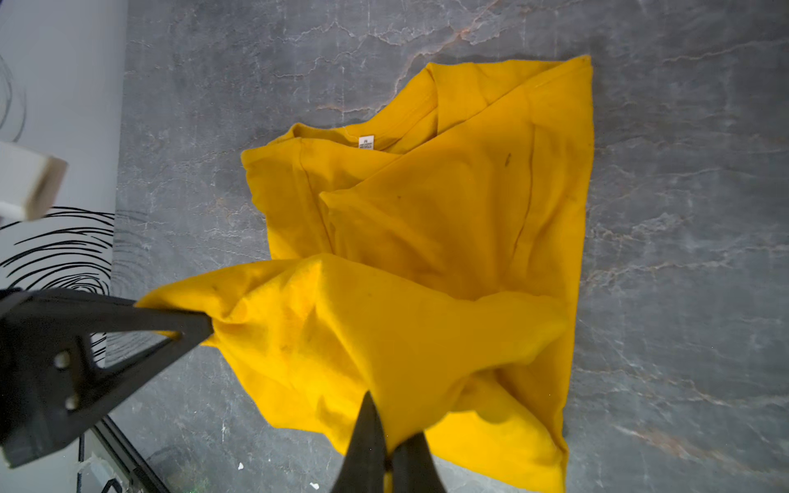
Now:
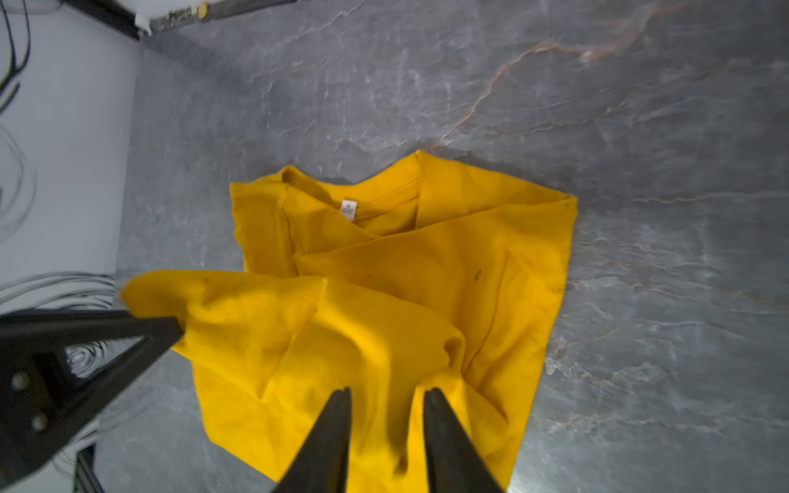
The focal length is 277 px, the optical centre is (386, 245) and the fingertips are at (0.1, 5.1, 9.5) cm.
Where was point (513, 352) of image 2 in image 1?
[557, 216]
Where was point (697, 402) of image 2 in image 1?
[708, 241]
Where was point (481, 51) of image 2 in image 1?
out of view
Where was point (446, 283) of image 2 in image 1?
[477, 179]
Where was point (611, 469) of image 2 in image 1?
[625, 314]
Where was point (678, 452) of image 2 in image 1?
[687, 289]
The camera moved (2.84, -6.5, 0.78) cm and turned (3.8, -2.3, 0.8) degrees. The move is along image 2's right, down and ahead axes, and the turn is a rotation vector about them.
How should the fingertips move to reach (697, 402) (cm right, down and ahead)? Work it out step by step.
Same point in image 1: (708, 241)
Lens distortion: small
Without the rotation = (708, 241) rotated by (-3.8, 2.3, -0.8) degrees = (736, 255)
Disparity in y = 255 - 402 = -147 px
Pixels from centre = 255 - 245 = 10 px
Depth = (focal length * move down - pixels from centre * move ahead) / disparity = (277 * (-6.5) - 10 * 0.78) / (-147) = (-1800.5 - 7.8) / (-147) = -1808.3 / (-147) = 12.3 cm
Right of the camera: about 13.9 cm
Down from the camera: about 6.5 cm
Offset = (right, down, depth) - fingertips = (13.9, 6.5, 12.3) - (0.1, 5.1, 9.5) = (13.8, 1.4, 2.8) cm
Between the fingers? no
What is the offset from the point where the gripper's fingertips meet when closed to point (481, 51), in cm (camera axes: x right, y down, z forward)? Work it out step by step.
Same point in image 1: out of view, so can't triangulate
Estimated depth: about 18.1 cm
Right of the camera: about 6.2 cm
Down from the camera: about -11.9 cm
Offset = (right, down, depth) - fingertips = (6.2, -11.9, 18.1) - (0.1, 5.1, 9.5) = (6.1, -17.0, 8.6) cm
Between the fingers? no
